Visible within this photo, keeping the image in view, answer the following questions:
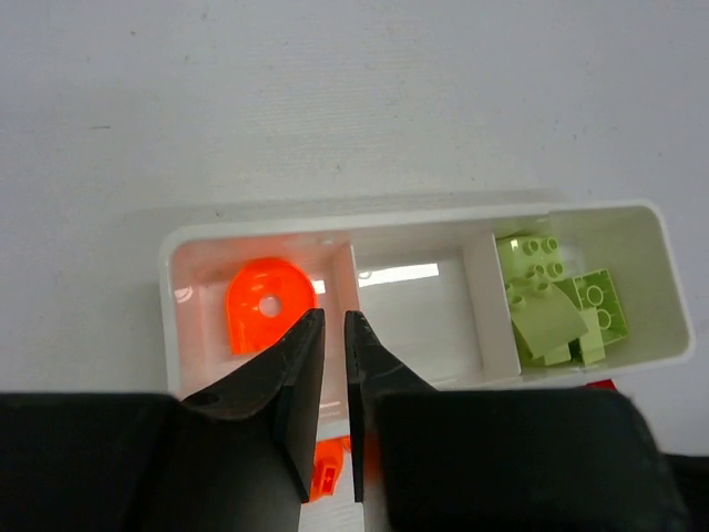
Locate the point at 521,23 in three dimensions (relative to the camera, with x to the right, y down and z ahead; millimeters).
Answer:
(132, -199, 344)

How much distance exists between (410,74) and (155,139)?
0.177 meters

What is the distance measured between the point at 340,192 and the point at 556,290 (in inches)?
5.52

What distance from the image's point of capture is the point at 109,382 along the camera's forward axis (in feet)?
0.728

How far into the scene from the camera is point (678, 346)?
252 mm

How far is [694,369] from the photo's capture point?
32.4 centimetres

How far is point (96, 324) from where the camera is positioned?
226mm

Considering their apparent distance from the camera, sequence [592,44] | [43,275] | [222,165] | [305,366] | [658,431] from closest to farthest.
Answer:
[305,366], [43,275], [222,165], [658,431], [592,44]

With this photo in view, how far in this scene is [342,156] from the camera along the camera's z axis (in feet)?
0.921

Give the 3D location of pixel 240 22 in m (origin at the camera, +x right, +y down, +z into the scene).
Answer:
(-0.076, -0.163, 0.280)

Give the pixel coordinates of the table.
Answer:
(331, 89)

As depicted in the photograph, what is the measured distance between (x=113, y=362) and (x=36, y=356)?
0.118 ft

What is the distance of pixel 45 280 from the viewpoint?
0.223m

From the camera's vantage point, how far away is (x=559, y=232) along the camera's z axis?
0.285m

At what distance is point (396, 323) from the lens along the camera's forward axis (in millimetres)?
264

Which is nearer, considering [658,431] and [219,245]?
[219,245]

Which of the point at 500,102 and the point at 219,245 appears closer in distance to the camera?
the point at 219,245
